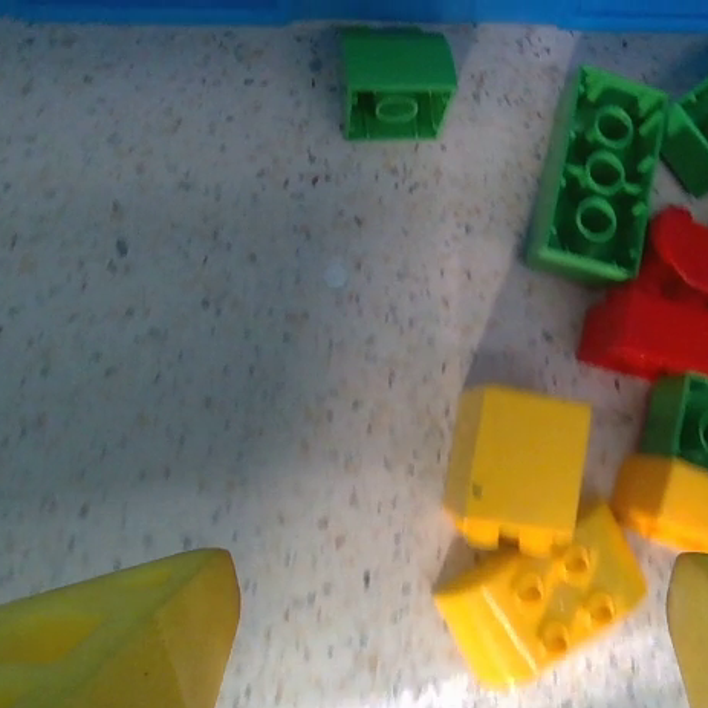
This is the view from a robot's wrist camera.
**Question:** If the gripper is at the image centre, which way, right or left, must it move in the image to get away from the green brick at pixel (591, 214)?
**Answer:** left

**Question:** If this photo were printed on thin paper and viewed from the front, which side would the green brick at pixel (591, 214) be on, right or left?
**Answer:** right

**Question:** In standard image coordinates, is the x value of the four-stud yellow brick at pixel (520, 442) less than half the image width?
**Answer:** no

